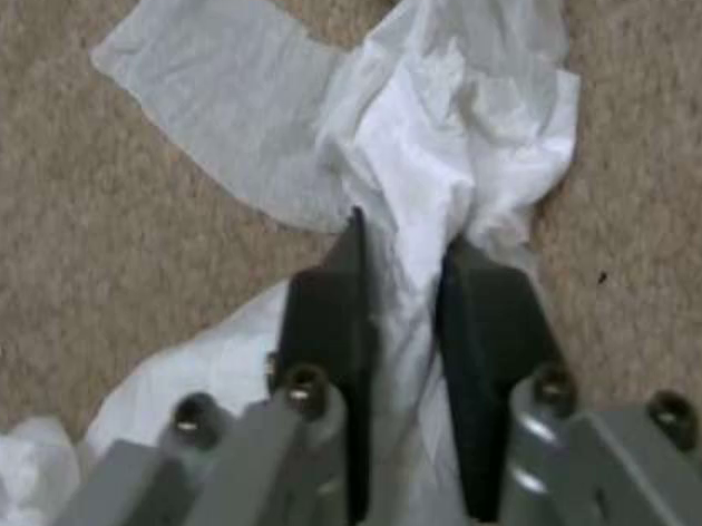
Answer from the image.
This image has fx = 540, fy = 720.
### What is the true 3D distance from the spot at pixel (384, 93) to the tissue at (445, 122)? (Unit: centimetres) Number only.
1.6

### How far into the scene is the spot at pixel (384, 93), counting from the camera? (Unit: centimetres) Number only.
13.3

### Tell me the distance between the camera and the tissue at (445, 122). (Unit: centimetres) Number only.
12.6

### Estimate the distance between the camera and the spot at pixel (544, 456). (Unit: centimetres) Number only.
8.2

### What depth would a depth sensor at the camera report for the spot at pixel (421, 161)? (Unit: centimetres) Number only.
12.3

### What is the distance between the spot at pixel (347, 194) and the spot at pixel (421, 161), measured point to point? (Unit: centimetres) Number only.
2.2

